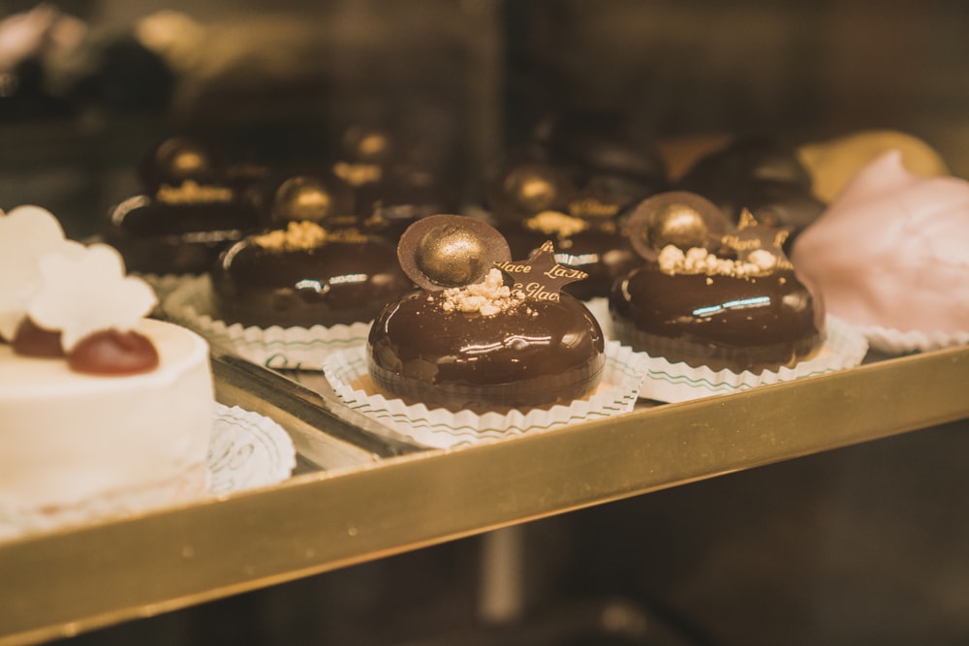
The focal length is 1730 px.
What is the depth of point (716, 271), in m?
0.57
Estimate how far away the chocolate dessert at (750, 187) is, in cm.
71.1
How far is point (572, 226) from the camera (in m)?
0.65
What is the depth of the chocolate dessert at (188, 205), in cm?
67.5
